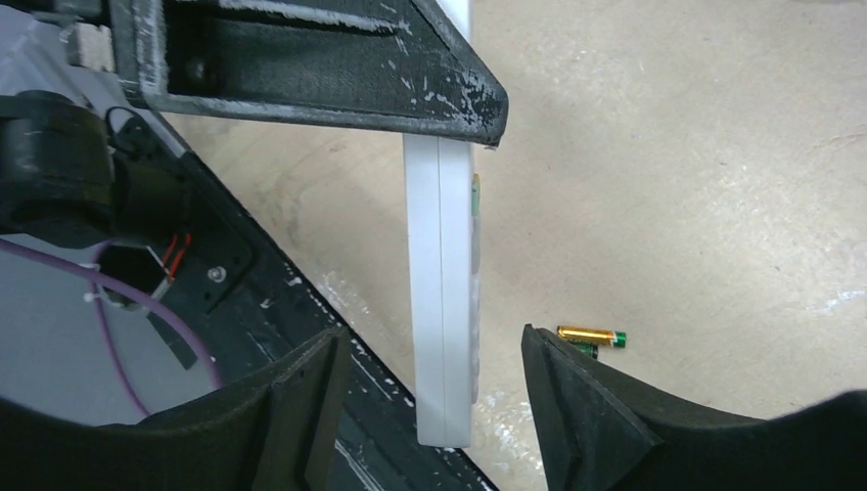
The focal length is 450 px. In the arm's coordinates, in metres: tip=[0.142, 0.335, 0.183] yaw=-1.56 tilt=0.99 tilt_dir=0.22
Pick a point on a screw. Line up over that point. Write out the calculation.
Screw: at (218, 271)
Going straight down, the gripper lands at: (436, 330)
Gap right in the image ≈ -0.239 m
Gap up in the image ≈ 0.042 m
Image right, in the arm's axes = (cos(yaw), sin(yaw)) = (cos(-1.56), sin(-1.56)) = (0.011, -1.000)
Image up, in the arm's axes = (-sin(yaw), cos(yaw)) = (1.000, 0.011)
Move = gap right * image right + gap up * image up = -0.239 * (0.011, -1.000) + 0.042 * (1.000, 0.011) = (0.039, 0.239) m
New position = tip + move = (0.142, 0.335) + (0.039, 0.239) = (0.181, 0.574) m
Distance to move = sqrt(0.039^2 + 0.239^2) = 0.242 m
Lined up before moving (within 0.02 m)? 0.242 >= 0.02, so no
